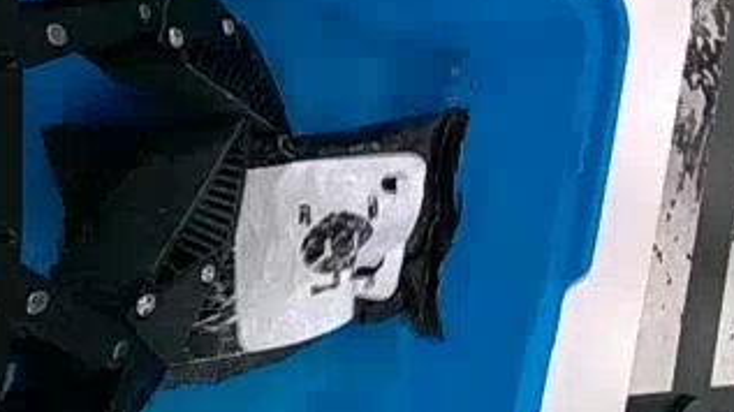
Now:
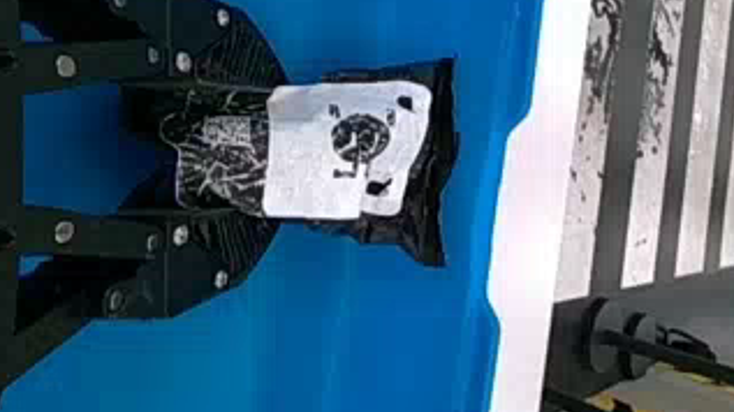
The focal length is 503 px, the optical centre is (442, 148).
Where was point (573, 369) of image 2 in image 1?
out of view
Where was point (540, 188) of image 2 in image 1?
[612, 303]
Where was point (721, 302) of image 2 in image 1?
out of view
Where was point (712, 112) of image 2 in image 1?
out of view
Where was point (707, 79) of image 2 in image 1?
out of view
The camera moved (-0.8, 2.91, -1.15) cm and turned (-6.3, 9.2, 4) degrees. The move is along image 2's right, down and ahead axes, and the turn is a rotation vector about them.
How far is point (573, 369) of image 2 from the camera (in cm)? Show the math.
Same point in image 1: out of view, so can't triangulate
Depth by eye ≈ 206.4 cm
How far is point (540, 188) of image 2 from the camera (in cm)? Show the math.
Same point in image 1: (612, 303)
Lens distortion: small
With the camera's turn undone = (612, 303) rotated by (6.3, -9.2, -4) degrees = (531, 231)
Shift in y = 231 - 188 = 43 px
Pixels from centre = 231 - 148 = 83 px
Depth = (focal length × move down - pixels from centre × move ahead) / shift = (503 × 2.91 - 83 × (-1.15)) / 43 = (1463.73 - (-95.45)) / 43 = 1559.18 / 43 = 36.3 cm
